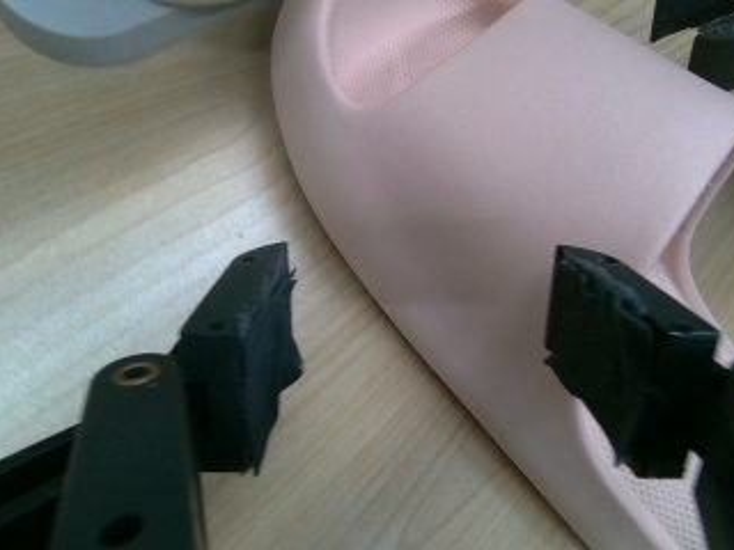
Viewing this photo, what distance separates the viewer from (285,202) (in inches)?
6.29

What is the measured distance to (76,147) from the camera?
141 millimetres

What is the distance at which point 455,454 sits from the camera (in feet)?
0.50

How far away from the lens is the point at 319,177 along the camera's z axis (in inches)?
5.75

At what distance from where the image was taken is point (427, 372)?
159 millimetres

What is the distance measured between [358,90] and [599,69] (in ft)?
0.23

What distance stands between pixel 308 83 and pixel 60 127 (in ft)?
0.23

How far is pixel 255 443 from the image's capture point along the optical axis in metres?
0.08

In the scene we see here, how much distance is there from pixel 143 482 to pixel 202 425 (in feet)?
0.07

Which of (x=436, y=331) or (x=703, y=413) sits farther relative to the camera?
(x=436, y=331)

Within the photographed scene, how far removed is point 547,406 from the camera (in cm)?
12.5

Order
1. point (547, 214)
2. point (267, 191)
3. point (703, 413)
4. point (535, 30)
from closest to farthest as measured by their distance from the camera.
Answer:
point (703, 413), point (547, 214), point (535, 30), point (267, 191)

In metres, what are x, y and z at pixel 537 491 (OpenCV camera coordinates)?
(0.055, 0.070, 0.160)

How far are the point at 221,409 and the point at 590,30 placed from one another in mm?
136

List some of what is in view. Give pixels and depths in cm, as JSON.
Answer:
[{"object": "pink slipper", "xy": [528, 173], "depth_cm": 11.7}]

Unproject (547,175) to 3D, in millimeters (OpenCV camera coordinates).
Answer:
(42, -23, 116)

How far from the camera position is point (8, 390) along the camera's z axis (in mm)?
118
